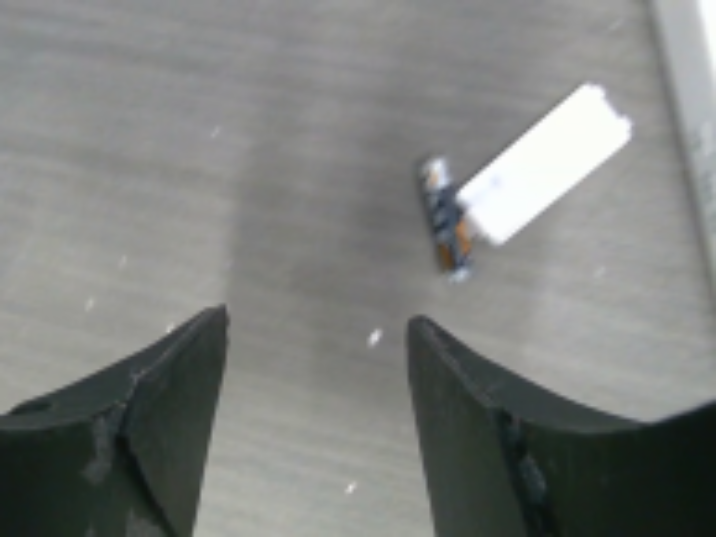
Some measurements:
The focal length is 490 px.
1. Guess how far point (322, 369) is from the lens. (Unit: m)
0.185
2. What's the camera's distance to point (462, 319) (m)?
0.180
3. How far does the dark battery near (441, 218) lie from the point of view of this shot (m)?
0.174
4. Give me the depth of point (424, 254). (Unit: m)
0.177
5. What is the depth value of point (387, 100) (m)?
0.171
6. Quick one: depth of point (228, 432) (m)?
0.191
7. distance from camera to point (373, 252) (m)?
0.178
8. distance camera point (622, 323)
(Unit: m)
0.177
